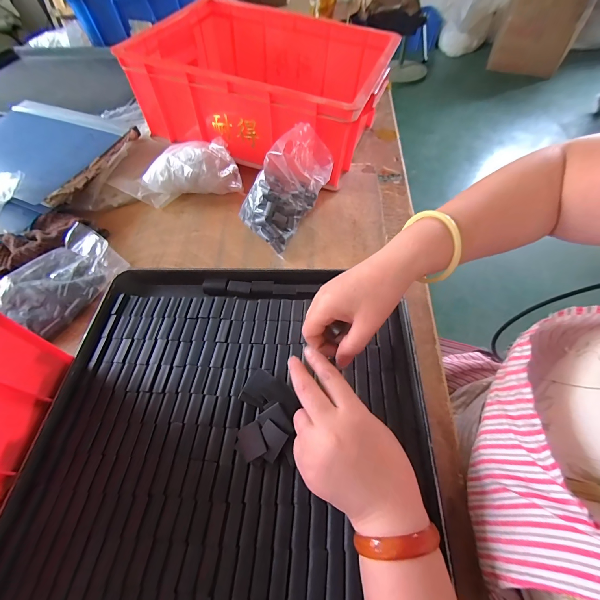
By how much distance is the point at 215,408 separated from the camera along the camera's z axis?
32.4 cm

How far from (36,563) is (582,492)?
1.392ft

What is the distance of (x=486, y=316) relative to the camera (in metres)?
1.18

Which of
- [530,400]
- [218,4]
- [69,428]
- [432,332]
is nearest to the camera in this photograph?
[530,400]

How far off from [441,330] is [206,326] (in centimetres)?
111.5

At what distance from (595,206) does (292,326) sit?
0.31 metres

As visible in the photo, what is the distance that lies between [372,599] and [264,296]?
0.31 m

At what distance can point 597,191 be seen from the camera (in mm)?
260

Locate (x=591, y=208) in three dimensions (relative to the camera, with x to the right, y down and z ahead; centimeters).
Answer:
(25.8, -8.1, 26.8)

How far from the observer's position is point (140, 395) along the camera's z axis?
0.34 metres

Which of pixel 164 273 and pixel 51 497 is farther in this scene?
pixel 164 273

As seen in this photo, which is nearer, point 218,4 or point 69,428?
point 69,428

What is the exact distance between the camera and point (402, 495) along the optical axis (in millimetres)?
222

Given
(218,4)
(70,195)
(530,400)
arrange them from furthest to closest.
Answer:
(218,4) > (70,195) > (530,400)

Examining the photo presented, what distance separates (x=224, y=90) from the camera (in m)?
0.45

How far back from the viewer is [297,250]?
0.46 metres

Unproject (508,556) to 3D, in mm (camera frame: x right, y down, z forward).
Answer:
(143, 176, 209)

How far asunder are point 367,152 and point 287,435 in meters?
0.56

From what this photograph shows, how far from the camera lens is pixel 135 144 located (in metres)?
0.56

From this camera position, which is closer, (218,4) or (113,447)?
(113,447)

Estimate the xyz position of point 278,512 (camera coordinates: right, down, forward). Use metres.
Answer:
(-0.019, 0.190, 0.272)

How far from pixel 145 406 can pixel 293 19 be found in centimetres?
70.3

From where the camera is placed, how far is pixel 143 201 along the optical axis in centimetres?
53.0
